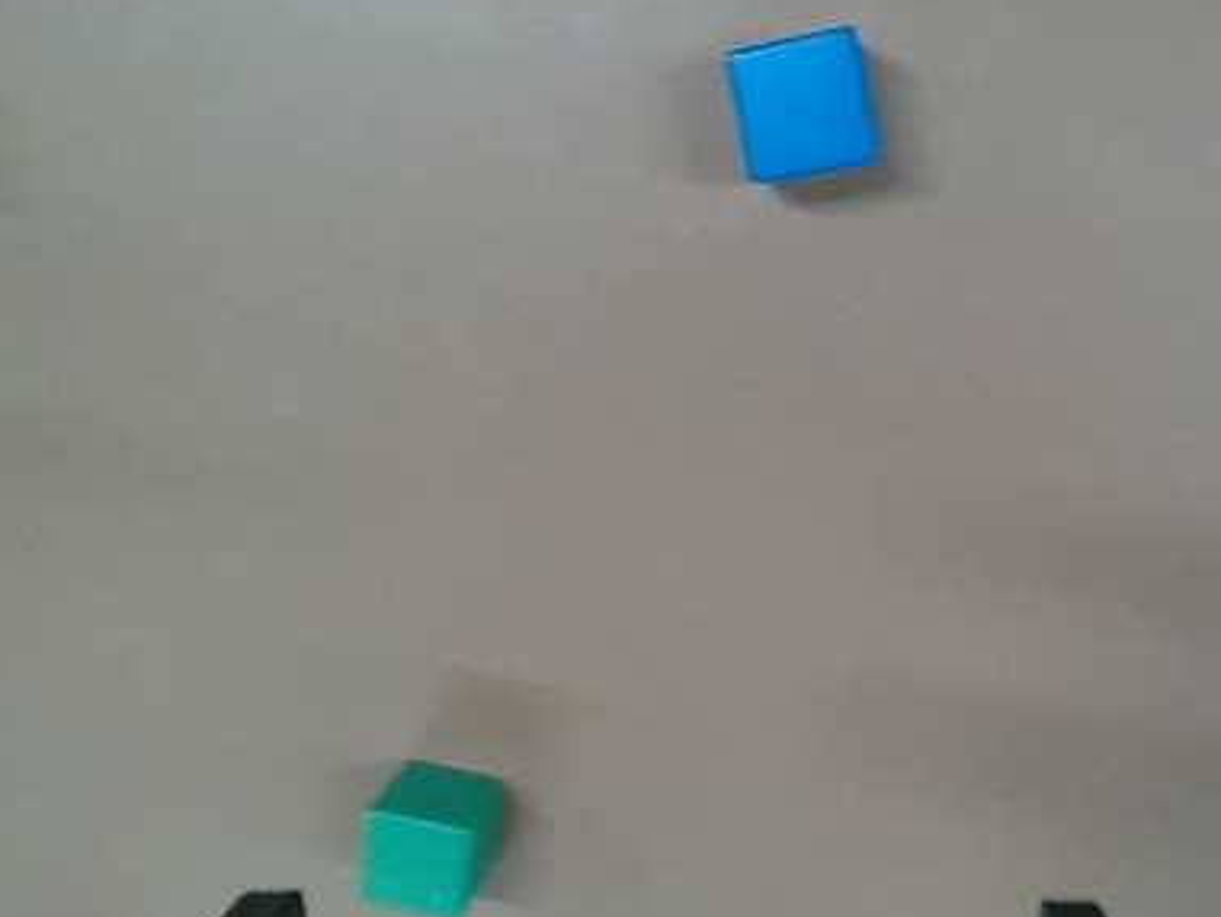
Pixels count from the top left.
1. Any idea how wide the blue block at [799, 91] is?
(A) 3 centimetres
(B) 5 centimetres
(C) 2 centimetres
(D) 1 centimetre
(B)
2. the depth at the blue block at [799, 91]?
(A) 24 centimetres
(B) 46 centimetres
(B)
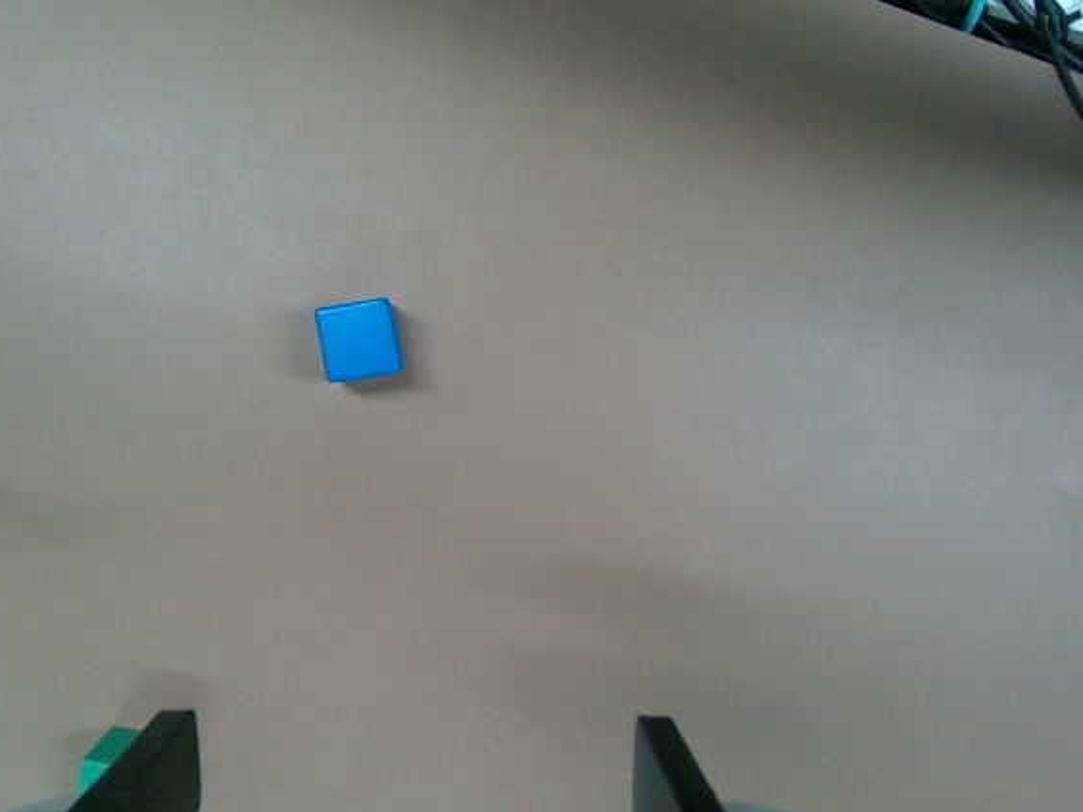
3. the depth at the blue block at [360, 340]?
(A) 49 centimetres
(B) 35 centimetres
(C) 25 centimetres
(A)
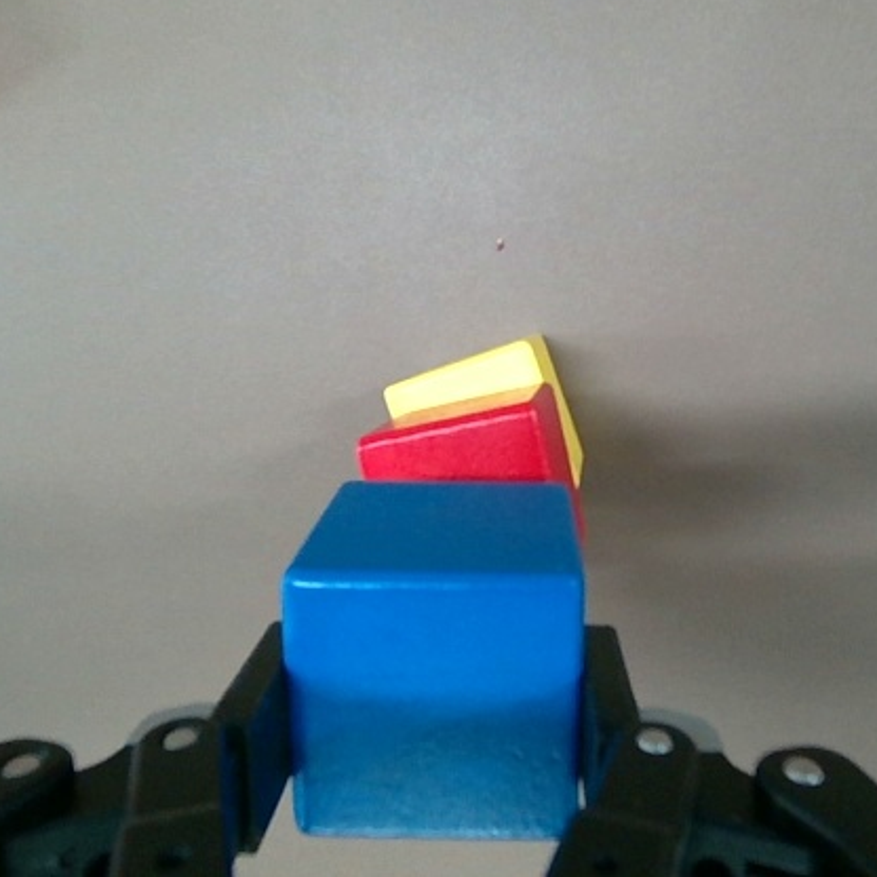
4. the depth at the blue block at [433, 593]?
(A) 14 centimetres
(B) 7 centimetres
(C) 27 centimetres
(A)
